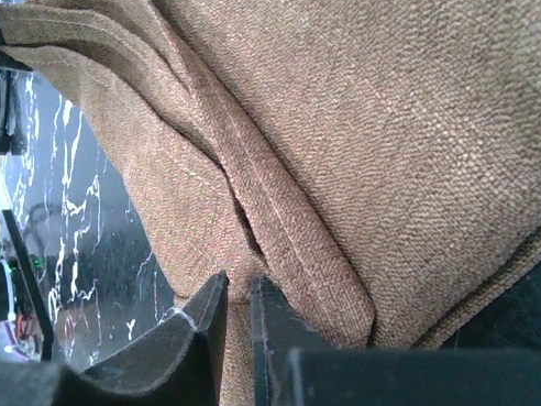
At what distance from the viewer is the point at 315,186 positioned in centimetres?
13.7

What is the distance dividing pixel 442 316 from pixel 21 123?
443 mm

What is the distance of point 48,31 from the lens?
0.230 metres

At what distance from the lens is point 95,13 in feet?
0.683

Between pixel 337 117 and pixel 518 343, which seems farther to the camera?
pixel 337 117

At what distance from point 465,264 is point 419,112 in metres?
0.034

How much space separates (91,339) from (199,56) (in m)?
0.224

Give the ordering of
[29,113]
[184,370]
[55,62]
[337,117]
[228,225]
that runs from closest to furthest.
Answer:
[184,370] → [337,117] → [228,225] → [55,62] → [29,113]

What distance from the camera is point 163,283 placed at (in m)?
0.224

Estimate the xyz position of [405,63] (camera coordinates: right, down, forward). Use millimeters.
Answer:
(30, -31, 110)

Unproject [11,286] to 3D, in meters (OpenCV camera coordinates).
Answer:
(-0.256, 0.083, 0.460)

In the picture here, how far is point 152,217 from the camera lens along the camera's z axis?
0.203m

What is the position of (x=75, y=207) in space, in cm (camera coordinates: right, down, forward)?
(-13.4, 0.3, 32.4)

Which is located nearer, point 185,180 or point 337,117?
point 337,117

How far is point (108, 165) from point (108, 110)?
5.2 centimetres

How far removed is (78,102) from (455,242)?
0.214 meters

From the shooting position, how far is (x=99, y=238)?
290 millimetres

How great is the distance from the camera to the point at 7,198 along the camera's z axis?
524 millimetres

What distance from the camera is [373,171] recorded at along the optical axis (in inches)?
4.66

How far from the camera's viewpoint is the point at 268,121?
152 millimetres

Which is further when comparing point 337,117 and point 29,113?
point 29,113

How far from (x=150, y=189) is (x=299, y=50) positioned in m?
0.096

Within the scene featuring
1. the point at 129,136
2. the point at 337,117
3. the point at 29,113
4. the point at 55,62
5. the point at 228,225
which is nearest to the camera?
the point at 337,117
